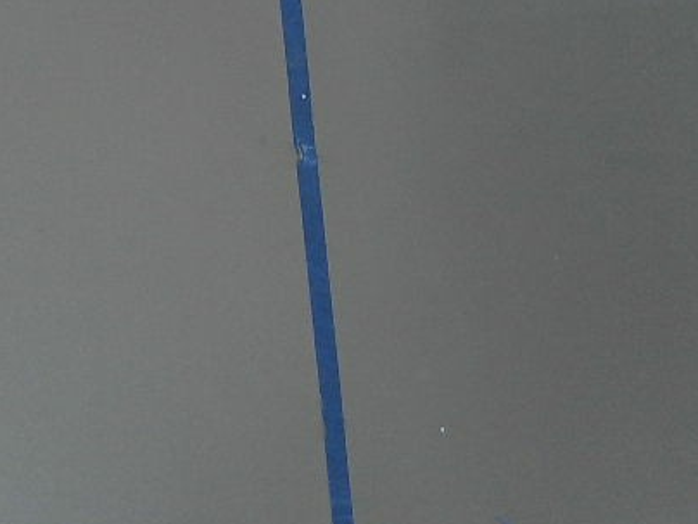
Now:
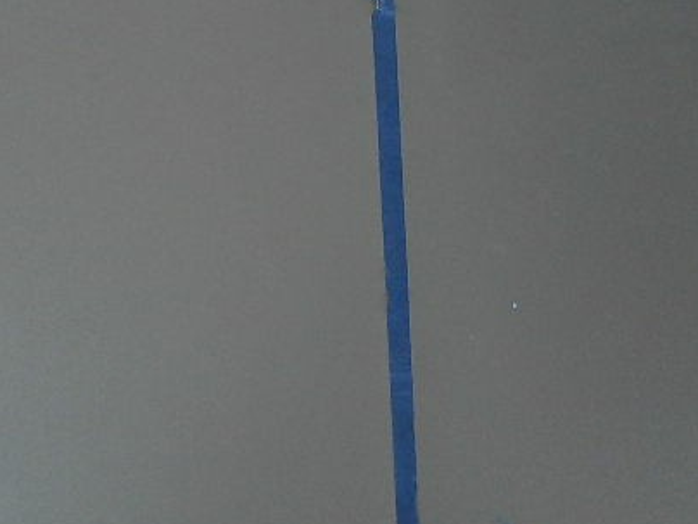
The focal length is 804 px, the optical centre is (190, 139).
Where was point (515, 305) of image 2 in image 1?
[443, 428]
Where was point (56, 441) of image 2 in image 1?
out of view
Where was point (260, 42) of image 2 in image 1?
[195, 193]
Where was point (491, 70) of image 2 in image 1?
[408, 211]
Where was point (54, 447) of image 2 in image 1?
out of view
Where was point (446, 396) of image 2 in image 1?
[384, 518]
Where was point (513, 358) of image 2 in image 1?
[444, 478]
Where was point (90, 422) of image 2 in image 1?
out of view
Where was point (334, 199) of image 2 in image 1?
[270, 336]
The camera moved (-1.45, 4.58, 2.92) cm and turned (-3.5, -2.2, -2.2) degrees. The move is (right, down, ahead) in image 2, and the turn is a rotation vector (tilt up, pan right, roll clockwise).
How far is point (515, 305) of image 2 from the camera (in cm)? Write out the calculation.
Match in image 1: (443, 428)
Lens distortion: small
With the camera's turn undone = (443, 428) rotated by (3.5, 2.2, 2.2) degrees = (462, 387)
Disparity in y = 387 - 305 = 82 px
Pixels from centre = 387 - 139 = 248 px
Depth = (focal length * move down - pixels from centre * move ahead) / disparity = (804 * 4.58 - 248 * 2.92) / 82 = (3682.32 - 724.16) / 82 = 2958.16 / 82 = 36.1 cm
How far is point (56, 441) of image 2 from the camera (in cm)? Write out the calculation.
Match in image 1: out of view, so can't triangulate
Estimated depth ≈ 37.3 cm
